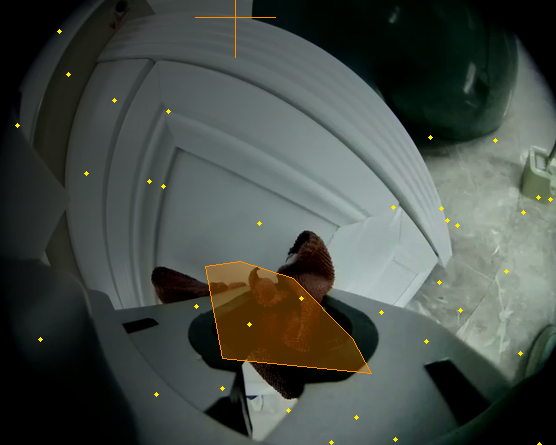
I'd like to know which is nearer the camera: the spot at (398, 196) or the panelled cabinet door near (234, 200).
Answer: panelled cabinet door near (234, 200)
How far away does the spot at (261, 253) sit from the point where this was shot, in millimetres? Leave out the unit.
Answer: 92
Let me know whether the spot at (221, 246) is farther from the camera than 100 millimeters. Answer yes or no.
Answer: No
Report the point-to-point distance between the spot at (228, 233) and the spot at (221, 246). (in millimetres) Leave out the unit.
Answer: 11
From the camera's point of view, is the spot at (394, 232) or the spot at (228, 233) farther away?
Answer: spot at (394, 232)
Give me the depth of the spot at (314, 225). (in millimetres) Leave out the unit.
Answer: 93
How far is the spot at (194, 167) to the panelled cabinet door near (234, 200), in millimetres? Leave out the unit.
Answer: 32
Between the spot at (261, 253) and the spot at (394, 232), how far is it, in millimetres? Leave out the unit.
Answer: 133
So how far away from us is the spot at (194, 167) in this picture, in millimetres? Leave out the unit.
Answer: 66
